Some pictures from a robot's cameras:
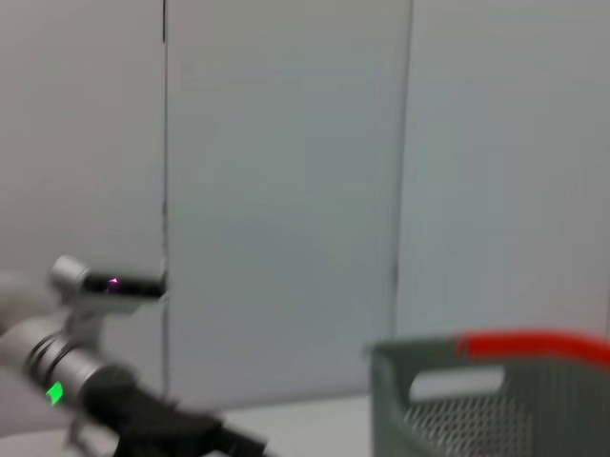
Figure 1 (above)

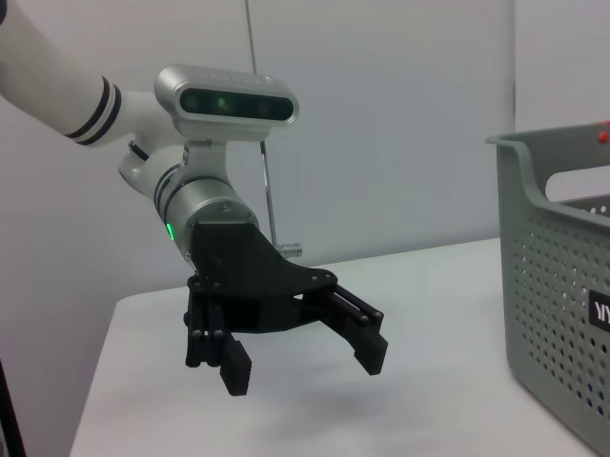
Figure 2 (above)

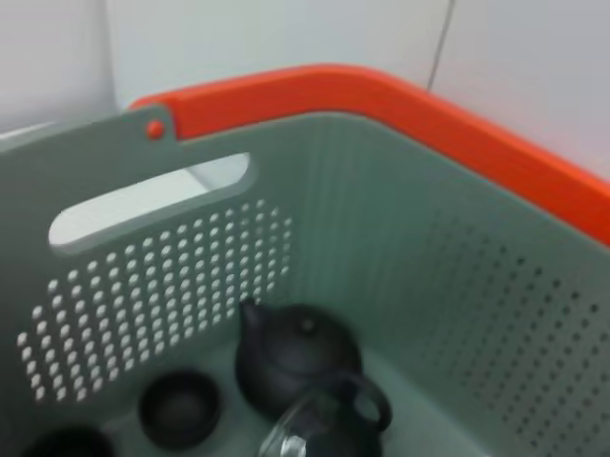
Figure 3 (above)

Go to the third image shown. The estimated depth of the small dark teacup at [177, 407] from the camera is 35.5 centimetres.
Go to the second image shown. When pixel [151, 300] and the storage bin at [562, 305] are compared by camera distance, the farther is pixel [151, 300].
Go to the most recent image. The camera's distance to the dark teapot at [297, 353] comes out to 35.5 centimetres.
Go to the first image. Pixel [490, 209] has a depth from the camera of 76.9 centimetres.
